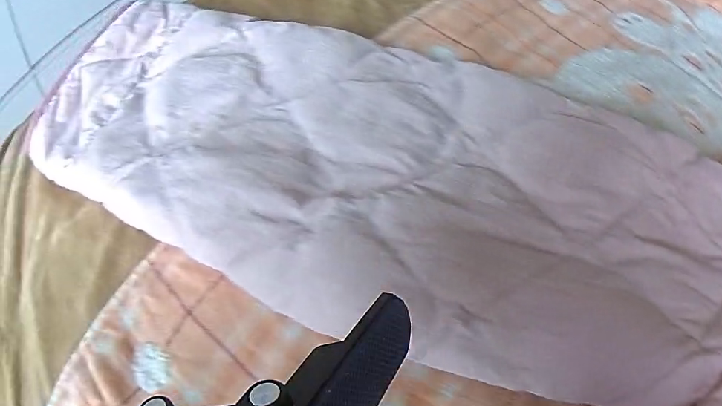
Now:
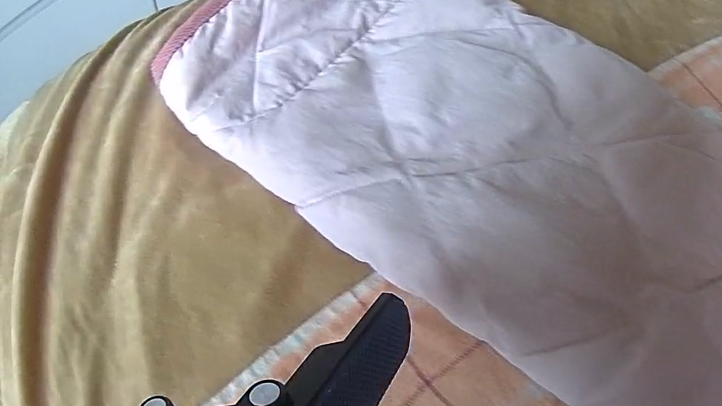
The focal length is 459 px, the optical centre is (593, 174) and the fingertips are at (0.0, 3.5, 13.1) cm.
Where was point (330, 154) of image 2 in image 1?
[113, 159]
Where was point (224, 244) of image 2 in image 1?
[77, 250]
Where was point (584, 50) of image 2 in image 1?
[295, 32]
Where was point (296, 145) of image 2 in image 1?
[96, 159]
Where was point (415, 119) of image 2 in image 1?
[162, 120]
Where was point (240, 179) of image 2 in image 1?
[84, 204]
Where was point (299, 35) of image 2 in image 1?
[105, 91]
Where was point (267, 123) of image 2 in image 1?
[84, 153]
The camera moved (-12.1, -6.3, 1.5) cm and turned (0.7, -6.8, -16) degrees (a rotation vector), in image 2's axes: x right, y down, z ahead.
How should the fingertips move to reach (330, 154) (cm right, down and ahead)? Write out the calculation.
In image 1: (113, 159)
Lens distortion: too large to triangulate
Depth ≈ 14.9 cm
Right of the camera ≈ -9.7 cm
Down from the camera ≈ -0.7 cm
Offset = (right, down, depth) − fingertips = (-9.7, -0.7, 14.9) − (0.0, 3.5, 13.1) = (-9.7, -4.2, 1.8) cm
Would the fingertips close on that exact spot? no
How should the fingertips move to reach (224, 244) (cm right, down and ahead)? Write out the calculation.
In image 1: (77, 250)
Lens distortion: too large to triangulate
Depth ≈ 13.9 cm
Right of the camera ≈ -14.9 cm
Down from the camera ≈ 2.8 cm
Offset = (right, down, depth) − fingertips = (-14.9, 2.8, 13.9) − (0.0, 3.5, 13.1) = (-14.9, -0.7, 0.8) cm
Would the fingertips close on that exact spot? no
